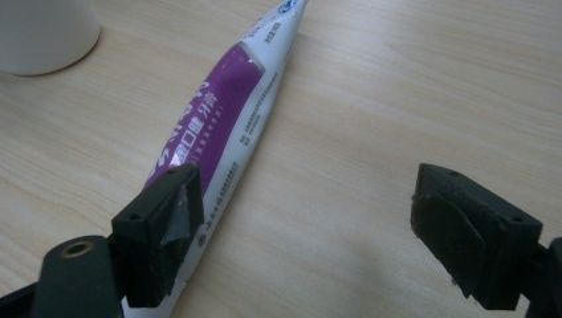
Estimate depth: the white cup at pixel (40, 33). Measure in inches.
6.3in
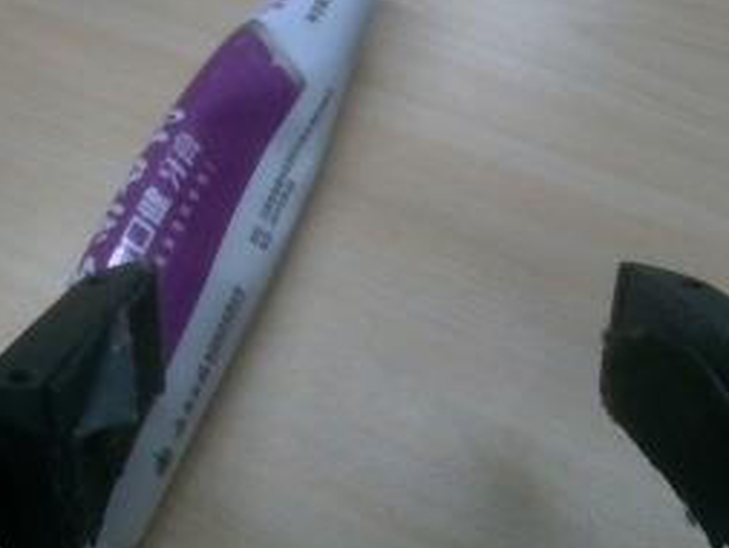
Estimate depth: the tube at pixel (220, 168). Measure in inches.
5.1in
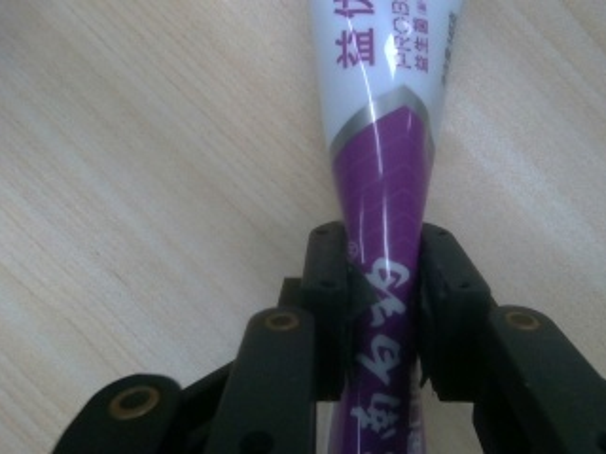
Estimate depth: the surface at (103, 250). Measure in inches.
4.9in
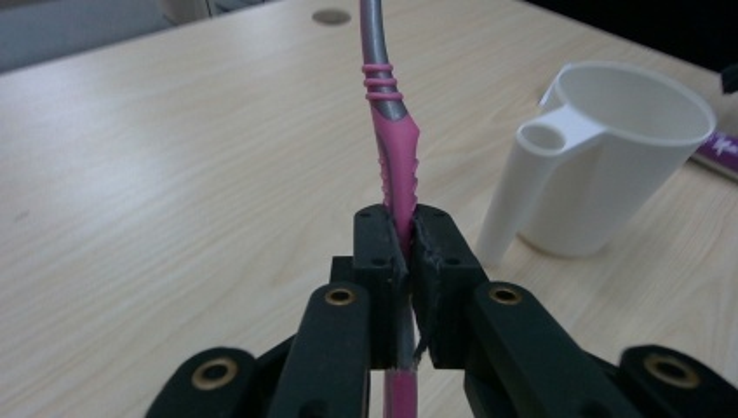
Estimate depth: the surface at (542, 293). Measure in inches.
8.8in
